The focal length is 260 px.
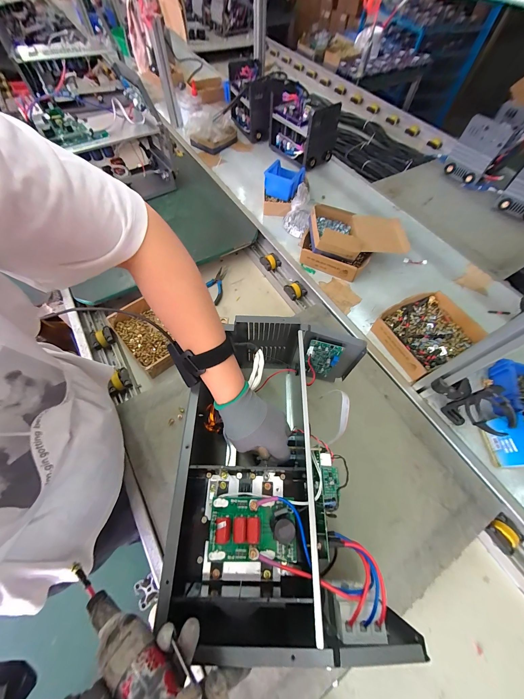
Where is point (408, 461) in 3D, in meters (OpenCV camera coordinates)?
(0.319, 0.243, 0.559)

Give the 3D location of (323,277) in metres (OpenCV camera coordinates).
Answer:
(0.191, -0.223, 0.795)

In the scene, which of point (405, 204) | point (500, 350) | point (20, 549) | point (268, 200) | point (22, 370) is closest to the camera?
point (22, 370)

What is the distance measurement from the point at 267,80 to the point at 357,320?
0.994 m

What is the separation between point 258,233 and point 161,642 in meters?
0.945

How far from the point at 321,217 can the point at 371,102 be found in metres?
1.206

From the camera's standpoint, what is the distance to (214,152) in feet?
3.668

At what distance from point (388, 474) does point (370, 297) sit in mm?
483

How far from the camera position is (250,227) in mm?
914

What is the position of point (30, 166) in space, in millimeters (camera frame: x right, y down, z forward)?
(-168, -133, 187)

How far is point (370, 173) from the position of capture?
119.7 centimetres

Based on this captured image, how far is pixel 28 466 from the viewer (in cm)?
26.3

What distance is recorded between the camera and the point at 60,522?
0.328 metres

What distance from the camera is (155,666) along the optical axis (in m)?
0.226

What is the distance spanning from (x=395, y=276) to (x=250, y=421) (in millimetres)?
710

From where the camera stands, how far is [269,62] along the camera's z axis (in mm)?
1816

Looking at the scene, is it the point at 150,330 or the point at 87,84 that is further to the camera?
the point at 87,84

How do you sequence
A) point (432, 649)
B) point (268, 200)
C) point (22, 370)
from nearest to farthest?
1. point (22, 370)
2. point (432, 649)
3. point (268, 200)

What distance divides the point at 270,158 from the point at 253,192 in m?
0.202

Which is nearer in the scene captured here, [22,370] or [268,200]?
[22,370]

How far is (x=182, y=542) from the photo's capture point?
343mm

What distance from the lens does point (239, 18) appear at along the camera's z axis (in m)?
1.700

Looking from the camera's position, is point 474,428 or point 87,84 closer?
point 474,428
